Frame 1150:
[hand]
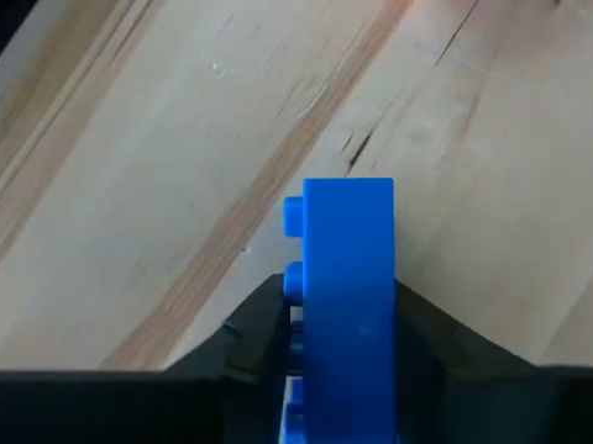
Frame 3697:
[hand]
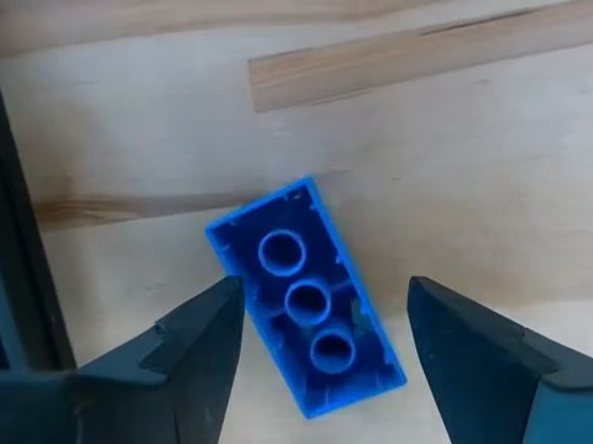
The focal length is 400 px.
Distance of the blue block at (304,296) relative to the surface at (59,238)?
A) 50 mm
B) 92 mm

B

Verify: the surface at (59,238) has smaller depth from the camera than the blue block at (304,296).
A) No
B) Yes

A

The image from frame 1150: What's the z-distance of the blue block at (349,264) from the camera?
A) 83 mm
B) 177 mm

A

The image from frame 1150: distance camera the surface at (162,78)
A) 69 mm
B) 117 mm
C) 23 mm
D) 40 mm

B

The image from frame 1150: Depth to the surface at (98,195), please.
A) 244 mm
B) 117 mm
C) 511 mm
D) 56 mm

B

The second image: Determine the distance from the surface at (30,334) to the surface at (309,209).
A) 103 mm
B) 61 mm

A

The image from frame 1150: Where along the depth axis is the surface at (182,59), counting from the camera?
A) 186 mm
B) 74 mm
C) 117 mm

C

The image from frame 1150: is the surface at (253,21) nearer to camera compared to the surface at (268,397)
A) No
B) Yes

A

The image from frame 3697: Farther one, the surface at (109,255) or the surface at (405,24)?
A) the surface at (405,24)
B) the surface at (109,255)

B

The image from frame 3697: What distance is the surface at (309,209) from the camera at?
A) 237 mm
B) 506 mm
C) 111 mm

C

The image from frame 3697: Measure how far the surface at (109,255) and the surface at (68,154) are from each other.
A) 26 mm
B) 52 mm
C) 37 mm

C

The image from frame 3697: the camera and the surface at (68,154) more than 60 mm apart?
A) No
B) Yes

B

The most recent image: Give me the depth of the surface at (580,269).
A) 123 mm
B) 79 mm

A

